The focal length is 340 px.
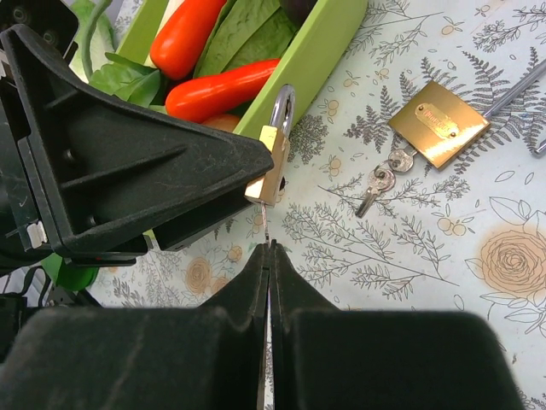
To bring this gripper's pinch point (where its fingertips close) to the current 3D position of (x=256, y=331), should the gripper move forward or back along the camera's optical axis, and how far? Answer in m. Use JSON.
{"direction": "back", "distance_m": 0.096}

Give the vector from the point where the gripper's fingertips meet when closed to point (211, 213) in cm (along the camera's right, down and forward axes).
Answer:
(-3.1, -1.6, 2.8)

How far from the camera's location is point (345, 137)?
30.3 cm

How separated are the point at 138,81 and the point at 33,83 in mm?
230

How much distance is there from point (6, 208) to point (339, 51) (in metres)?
0.280

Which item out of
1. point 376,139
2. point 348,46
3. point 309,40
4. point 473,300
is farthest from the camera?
point 348,46

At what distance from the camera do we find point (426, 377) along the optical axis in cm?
3.0

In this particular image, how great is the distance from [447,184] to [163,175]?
0.670 ft

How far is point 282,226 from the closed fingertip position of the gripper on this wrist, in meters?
0.172

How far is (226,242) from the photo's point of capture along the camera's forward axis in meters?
0.358

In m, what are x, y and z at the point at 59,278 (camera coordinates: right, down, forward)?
(-0.291, 0.095, 0.451)

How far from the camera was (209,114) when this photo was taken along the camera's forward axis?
32.5cm

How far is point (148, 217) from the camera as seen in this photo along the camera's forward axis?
127mm

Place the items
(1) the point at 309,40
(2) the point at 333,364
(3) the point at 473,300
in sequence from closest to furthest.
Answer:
(2) the point at 333,364
(3) the point at 473,300
(1) the point at 309,40

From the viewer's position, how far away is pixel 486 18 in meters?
0.254

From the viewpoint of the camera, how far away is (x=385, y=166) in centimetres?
27.5

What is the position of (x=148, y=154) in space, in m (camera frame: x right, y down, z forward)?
(-0.051, -0.022, 0.137)

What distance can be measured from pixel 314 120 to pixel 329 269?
0.143 metres

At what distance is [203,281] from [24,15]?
26.8 centimetres

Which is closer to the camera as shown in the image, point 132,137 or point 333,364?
point 333,364

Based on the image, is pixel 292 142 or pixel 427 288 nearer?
pixel 427 288

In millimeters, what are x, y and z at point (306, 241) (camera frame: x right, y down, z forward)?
(30, 29, 302)

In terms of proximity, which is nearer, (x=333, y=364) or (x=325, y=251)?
(x=333, y=364)

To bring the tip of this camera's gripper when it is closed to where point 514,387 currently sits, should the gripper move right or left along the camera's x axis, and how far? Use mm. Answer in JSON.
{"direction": "right", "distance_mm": 23}

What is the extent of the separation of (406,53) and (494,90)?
0.263ft

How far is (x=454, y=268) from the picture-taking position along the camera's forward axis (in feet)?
0.757

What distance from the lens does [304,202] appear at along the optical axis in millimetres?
312
